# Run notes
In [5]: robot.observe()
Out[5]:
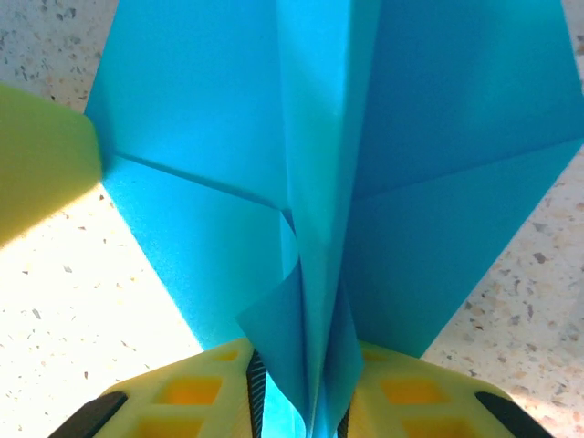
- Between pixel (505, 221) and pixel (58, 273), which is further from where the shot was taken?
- pixel (58, 273)
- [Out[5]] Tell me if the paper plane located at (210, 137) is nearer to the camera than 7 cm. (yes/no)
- no
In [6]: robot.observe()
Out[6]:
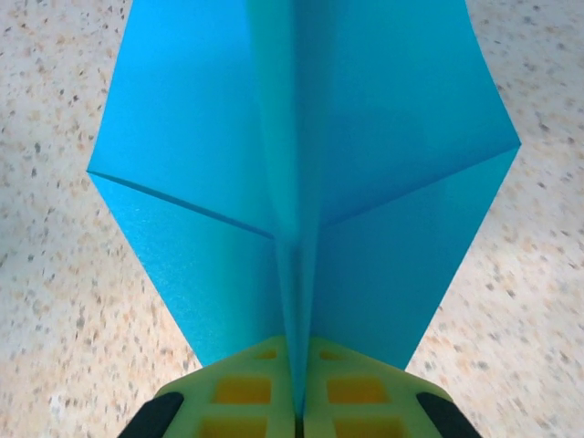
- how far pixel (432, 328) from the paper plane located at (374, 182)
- 8.7 cm
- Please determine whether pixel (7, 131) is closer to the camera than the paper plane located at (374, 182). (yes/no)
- no
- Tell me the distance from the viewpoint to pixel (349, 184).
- 8.7 cm
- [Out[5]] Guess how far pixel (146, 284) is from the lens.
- 11.5 cm
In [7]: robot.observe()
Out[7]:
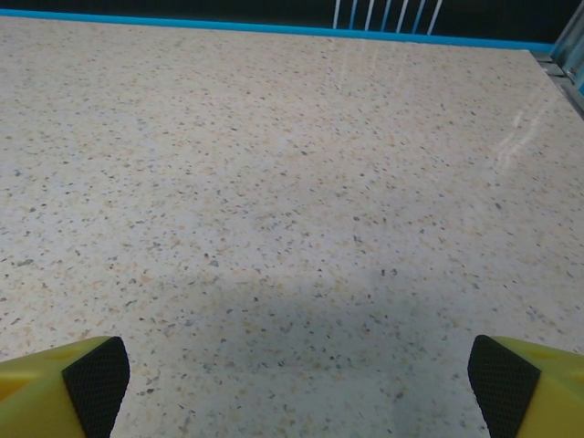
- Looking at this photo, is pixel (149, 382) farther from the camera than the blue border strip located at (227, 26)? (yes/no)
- no
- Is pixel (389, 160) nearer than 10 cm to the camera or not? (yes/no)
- no
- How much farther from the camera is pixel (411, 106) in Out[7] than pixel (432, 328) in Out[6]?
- 15.9 cm
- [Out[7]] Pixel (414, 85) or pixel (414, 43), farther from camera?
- pixel (414, 43)
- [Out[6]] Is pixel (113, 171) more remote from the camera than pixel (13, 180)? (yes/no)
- no
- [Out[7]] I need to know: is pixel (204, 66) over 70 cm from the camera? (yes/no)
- no
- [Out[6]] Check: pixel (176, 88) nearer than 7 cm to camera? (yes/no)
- no
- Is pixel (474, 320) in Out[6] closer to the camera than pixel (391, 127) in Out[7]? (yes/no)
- yes
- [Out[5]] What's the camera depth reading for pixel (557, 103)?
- 7.4 cm
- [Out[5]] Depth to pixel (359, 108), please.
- 8.5 cm
